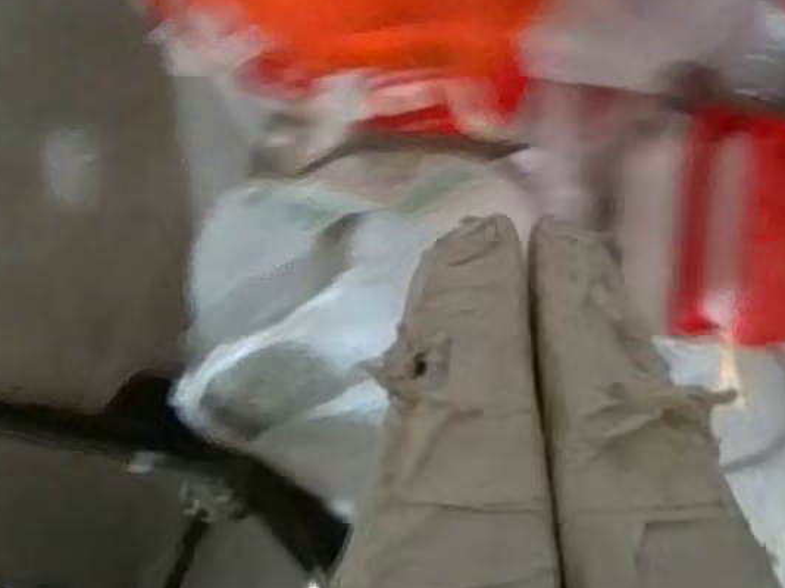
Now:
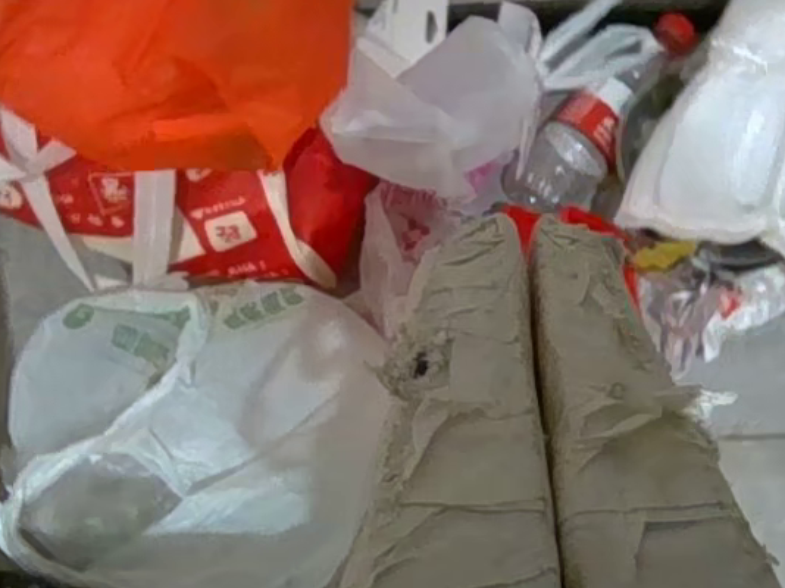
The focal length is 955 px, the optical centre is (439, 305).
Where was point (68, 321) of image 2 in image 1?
[248, 200]
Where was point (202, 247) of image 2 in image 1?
[377, 111]
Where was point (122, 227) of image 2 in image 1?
[301, 95]
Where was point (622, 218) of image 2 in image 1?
out of view
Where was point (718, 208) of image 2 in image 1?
out of view
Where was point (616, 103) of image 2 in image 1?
out of view
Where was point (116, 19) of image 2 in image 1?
out of view
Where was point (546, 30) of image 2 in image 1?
out of view
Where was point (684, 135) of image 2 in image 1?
out of view
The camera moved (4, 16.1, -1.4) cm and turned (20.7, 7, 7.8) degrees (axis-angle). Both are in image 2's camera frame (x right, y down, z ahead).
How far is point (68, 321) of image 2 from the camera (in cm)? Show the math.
Match in image 1: (248, 200)
Lens distortion: small
Without the rotation = (248, 200) rotated by (-20.7, -7, -7.8) degrees = (125, 590)
Disparity in y = 590 - 321 = 269 px
Pixels from centre = 590 - 305 = 285 px
Depth = (focal length * move down - pixels from centre * move ahead) / disparity = (955 * 16.1 - 285 * (-1.4)) / 269 = (15375.5 - (-399)) / 269 = 15774.5 / 269 = 58.6 cm
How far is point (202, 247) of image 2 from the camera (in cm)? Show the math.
Match in image 1: (377, 111)
Lens distortion: small
Without the rotation = (377, 111) rotated by (-20.7, -7, -7.8) degrees = (256, 478)
Disparity in y = 478 - 247 = 231 px
Pixels from centre = 478 - 305 = 173 px
Depth = (focal length * move down - pixels from centre * move ahead) / disparity = (955 * 16.1 - 173 * (-1.4)) / 231 = (15375.5 - (-242.2)) / 231 = 15617.7 / 231 = 67.6 cm
